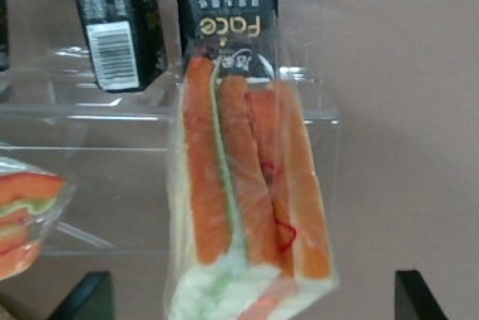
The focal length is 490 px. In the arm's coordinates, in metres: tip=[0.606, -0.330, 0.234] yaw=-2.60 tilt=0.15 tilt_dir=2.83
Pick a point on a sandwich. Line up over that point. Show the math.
Sandwich: pixel (246, 210)
Going straight down, the gripper lands at: (258, 275)
Offset right in the image ≈ -0.003 m
Offset up in the image ≈ 0.022 m
Image right, in the arm's axes = (cos(yaw), sin(yaw)) = (cos(-2.60), sin(-2.60)) = (-0.857, -0.516)
Image up, in the arm's axes = (-sin(yaw), cos(yaw)) = (0.516, -0.857)
Move = offset right · image right + offset up · image up = -0.003 · (-0.857, -0.516) + 0.022 · (0.516, -0.857) = (0.014, -0.017) m
New position = tip + move = (0.606, -0.330) + (0.014, -0.017) = (0.620, -0.347) m
Length of the move = √(0.014² + (-0.017)²) = 0.022 m
Already lined up (within 0.02 m)? 0.022 ≥ 0.02, so no
